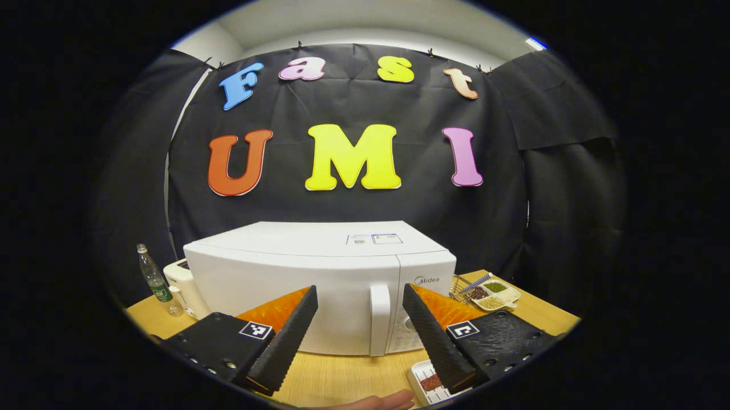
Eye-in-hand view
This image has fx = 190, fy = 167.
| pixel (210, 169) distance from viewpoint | 52.2 centimeters. |
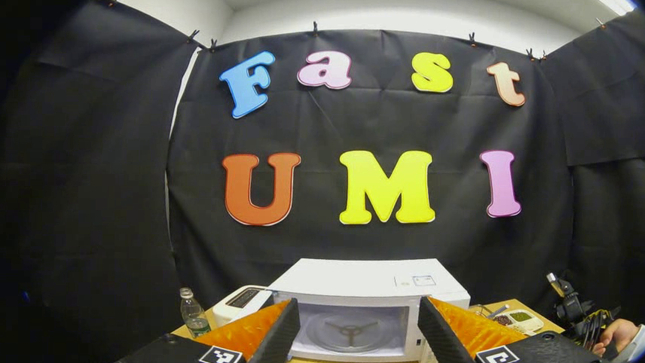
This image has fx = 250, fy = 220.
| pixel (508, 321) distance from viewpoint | 42.1 centimeters. |
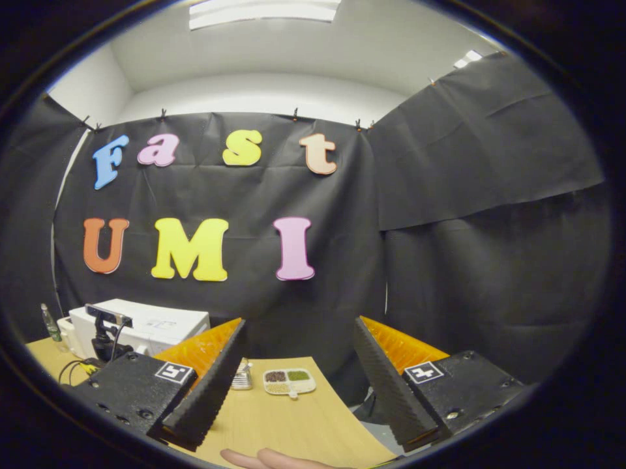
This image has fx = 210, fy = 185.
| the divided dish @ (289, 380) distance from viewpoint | 50.3 centimeters. |
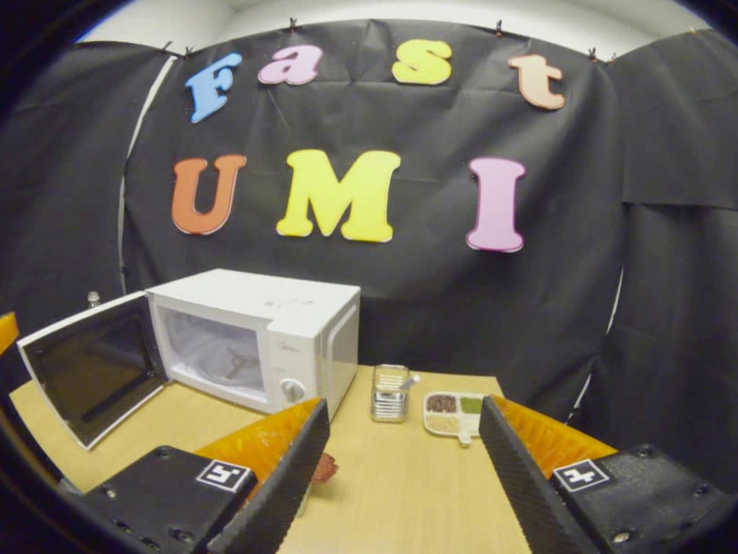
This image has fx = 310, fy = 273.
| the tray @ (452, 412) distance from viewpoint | 55.3 centimeters. |
